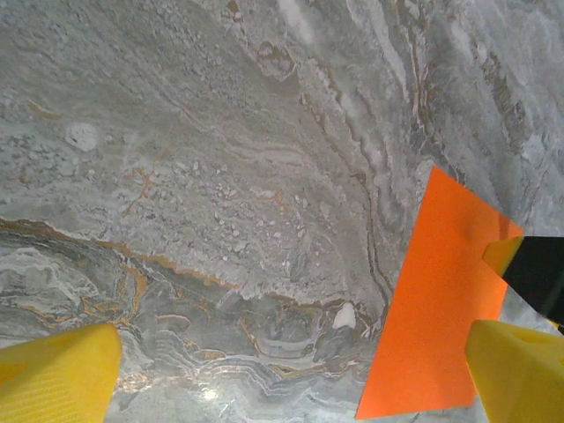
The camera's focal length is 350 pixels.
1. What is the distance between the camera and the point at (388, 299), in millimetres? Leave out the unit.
249
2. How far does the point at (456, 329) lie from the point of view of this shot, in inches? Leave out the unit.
12.4
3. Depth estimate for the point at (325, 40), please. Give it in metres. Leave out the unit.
0.184
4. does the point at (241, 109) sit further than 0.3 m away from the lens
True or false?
false
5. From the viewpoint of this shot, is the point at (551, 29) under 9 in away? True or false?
false
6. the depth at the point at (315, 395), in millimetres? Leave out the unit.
220
